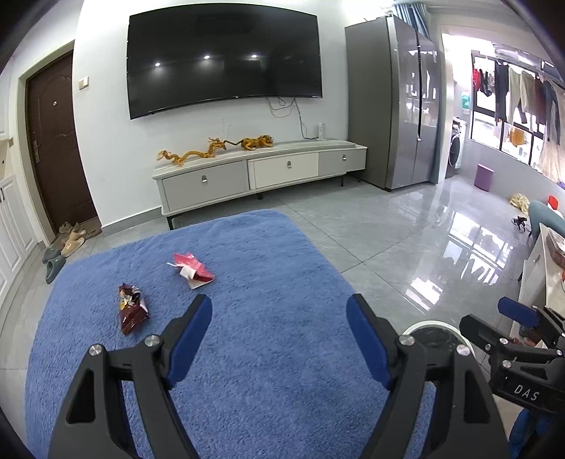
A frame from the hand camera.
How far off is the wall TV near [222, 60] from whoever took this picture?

43.8 inches

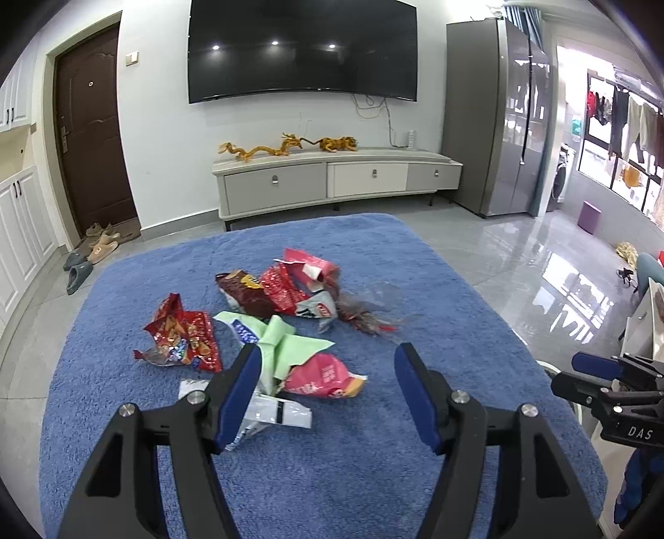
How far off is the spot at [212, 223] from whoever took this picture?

61.1 inches

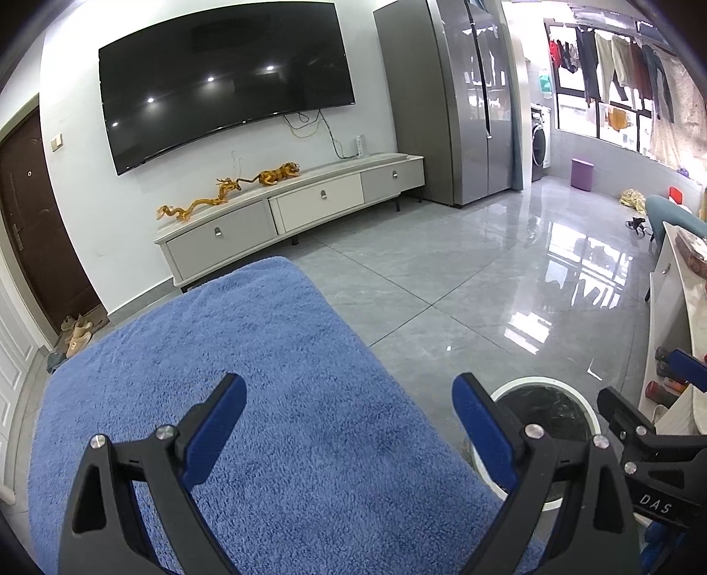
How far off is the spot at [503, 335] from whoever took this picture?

32.0 inches

